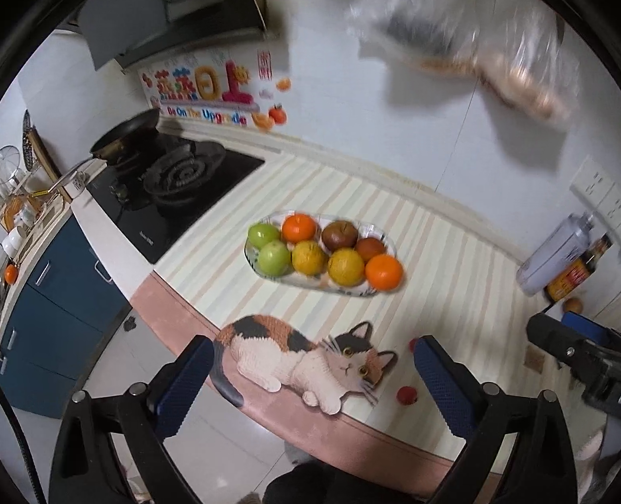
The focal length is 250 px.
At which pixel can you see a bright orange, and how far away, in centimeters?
(384,272), 36.0 centimeters

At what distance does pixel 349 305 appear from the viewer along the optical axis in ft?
1.333

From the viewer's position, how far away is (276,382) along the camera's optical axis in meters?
0.333

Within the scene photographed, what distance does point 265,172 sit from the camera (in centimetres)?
61.1

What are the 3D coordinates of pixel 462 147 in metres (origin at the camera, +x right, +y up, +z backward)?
(0.301, 0.214, -0.388)

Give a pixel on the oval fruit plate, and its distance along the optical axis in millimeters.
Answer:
(385, 244), 448 millimeters

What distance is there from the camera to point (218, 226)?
1.669 ft

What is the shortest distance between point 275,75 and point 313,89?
112mm

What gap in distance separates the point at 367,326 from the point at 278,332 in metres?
0.147

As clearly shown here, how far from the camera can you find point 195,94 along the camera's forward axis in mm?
658

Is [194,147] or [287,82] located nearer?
[287,82]

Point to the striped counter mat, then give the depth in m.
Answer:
[451, 250], 0.473 m

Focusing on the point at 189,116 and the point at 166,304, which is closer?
the point at 166,304

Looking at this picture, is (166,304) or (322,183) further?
(322,183)

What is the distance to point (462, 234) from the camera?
49.8 cm

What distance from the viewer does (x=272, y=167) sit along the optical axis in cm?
62.4

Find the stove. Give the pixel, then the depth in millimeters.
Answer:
[179, 182], 569 millimeters

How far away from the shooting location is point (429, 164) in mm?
465

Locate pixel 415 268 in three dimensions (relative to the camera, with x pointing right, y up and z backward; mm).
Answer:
(204, -31, -447)

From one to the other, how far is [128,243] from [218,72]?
0.543 meters

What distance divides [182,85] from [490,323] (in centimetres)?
114.5
